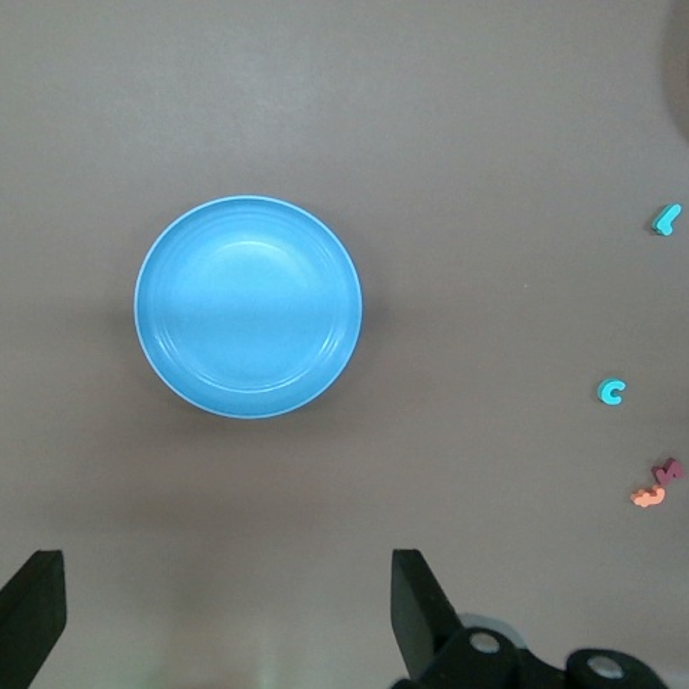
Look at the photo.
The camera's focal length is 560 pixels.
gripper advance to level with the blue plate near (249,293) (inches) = 13
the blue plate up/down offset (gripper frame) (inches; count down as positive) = -3
